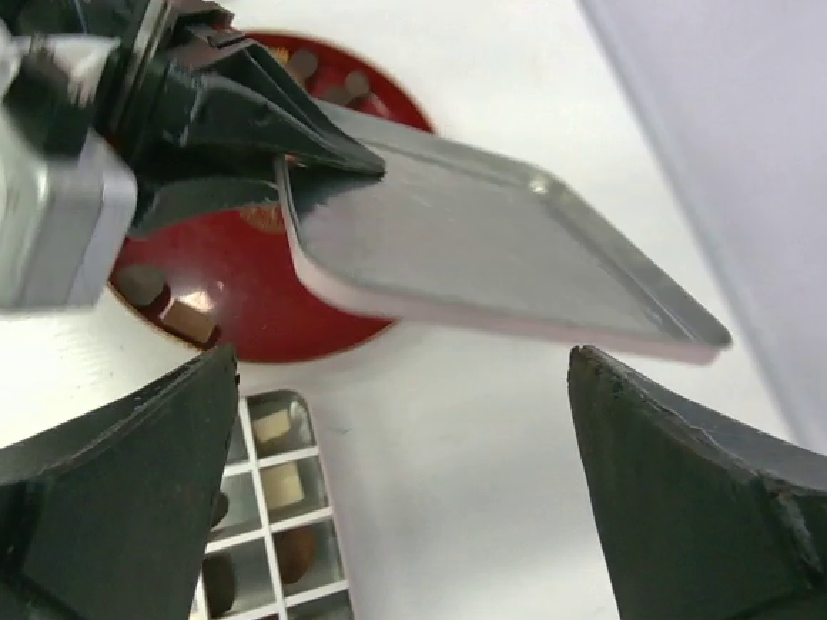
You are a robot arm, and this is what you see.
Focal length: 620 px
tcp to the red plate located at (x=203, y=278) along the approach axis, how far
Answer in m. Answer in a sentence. Moving straight along its axis, the tool tip reaches the level of the red plate after 0.229 metres.
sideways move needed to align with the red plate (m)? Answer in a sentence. Relative to the jaws, the side-to-side position of the red plate is 0.158 metres left.
